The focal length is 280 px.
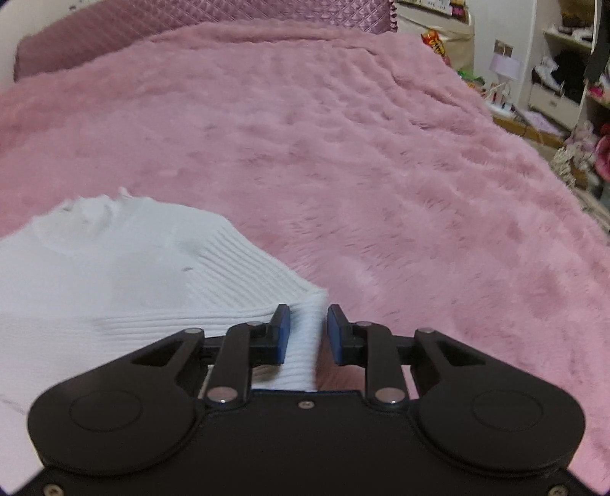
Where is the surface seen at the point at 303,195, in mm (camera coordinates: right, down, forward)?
(-4, -49, 268)

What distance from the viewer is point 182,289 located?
0.164m

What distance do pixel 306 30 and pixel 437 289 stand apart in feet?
3.717

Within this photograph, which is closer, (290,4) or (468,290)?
(468,290)

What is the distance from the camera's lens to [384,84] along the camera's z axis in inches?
25.20

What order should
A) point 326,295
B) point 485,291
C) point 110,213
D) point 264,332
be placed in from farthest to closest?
point 110,213, point 485,291, point 326,295, point 264,332

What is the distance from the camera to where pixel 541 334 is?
15.2 centimetres

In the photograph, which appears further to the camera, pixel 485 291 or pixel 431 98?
pixel 431 98

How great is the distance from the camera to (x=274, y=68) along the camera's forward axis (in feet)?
2.211

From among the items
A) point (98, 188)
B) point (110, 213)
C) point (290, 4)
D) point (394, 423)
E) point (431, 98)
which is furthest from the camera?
point (290, 4)

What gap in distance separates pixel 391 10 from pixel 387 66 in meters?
0.614

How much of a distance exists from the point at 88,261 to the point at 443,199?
348 millimetres

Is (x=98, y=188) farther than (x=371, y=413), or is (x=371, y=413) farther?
(x=98, y=188)

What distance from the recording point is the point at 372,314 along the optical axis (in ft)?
0.567

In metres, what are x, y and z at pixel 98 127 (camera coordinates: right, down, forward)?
(-0.461, -0.265, 0.460)

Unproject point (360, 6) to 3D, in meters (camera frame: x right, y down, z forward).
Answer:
(0.236, -1.065, 0.896)

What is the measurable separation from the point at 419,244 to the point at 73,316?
267mm

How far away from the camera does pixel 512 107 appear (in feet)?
2.278

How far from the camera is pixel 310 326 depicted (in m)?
0.142

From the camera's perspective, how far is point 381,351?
79 mm

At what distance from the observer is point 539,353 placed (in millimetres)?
142

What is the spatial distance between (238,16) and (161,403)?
1.337 metres

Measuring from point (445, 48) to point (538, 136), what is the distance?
0.668 meters
